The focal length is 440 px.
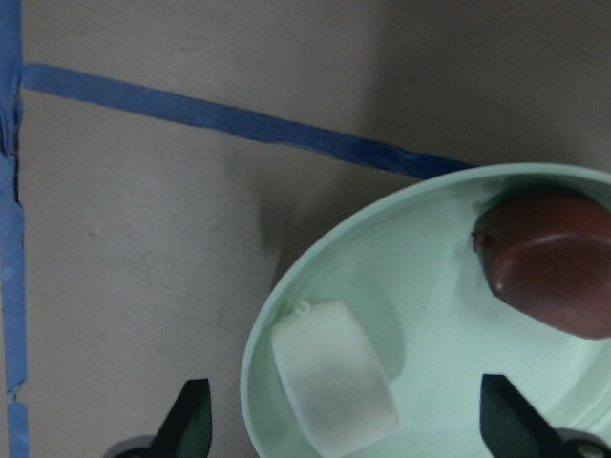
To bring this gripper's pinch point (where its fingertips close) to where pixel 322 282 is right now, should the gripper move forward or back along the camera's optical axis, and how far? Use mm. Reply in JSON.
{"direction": "forward", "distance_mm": 21}

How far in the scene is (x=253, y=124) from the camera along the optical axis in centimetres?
16.3

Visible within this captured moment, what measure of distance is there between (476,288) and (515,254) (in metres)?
0.046

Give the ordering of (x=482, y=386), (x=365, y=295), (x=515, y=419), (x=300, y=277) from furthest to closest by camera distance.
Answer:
(x=365, y=295)
(x=300, y=277)
(x=482, y=386)
(x=515, y=419)

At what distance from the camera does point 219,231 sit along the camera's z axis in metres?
0.180

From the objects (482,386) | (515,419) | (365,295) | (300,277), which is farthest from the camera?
(365,295)

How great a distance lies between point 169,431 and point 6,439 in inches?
6.78

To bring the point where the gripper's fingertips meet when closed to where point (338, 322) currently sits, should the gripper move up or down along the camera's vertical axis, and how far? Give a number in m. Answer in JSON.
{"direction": "up", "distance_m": 0.022}

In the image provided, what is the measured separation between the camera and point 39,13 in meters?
0.145

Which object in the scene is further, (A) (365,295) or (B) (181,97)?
(A) (365,295)

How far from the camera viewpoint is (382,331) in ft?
0.650

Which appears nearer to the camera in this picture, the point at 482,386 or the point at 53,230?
the point at 482,386

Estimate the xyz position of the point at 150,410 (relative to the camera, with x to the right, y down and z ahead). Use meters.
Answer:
(-0.078, 0.090, 0.220)

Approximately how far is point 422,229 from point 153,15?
0.404 ft

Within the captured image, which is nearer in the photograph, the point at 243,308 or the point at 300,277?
the point at 300,277

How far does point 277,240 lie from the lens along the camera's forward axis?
0.183m

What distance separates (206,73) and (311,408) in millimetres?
126

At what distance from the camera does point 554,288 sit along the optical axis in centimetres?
15.0

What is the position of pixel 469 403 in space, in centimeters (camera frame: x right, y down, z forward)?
(8.0, 8.6, 21.9)

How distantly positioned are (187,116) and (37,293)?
10.4 cm

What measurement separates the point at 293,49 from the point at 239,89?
2.4cm

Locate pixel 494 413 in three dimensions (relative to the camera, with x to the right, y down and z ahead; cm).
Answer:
(5.7, 5.6, 13.6)

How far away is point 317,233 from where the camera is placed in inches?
7.16

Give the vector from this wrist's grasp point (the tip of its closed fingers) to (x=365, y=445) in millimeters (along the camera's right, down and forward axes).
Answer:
(10, 26, 11)

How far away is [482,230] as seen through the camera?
164mm

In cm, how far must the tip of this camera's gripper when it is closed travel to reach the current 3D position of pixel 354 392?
0.6

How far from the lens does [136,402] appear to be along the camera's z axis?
218mm
